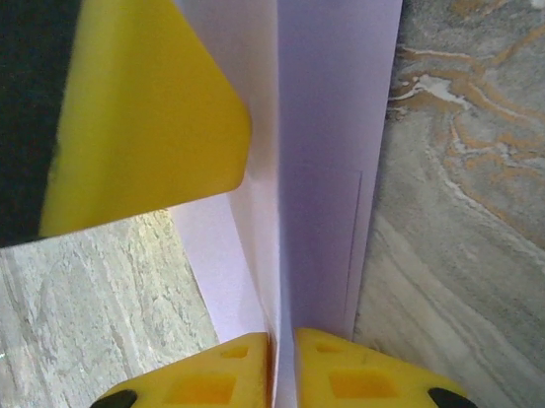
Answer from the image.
As far as I can tell, the paper at (337, 114) is 8.4 cm from the camera.
As far as I can tell, pixel (520, 55) is 6.7 cm from the camera.
As far as I can tell, pixel (45, 33) is 4.0 cm from the camera.
As far as I can tell, pixel (292, 198) is 9.1 cm from the camera.
As far as I can tell, pixel (386, 189) is 8.3 cm from the camera.
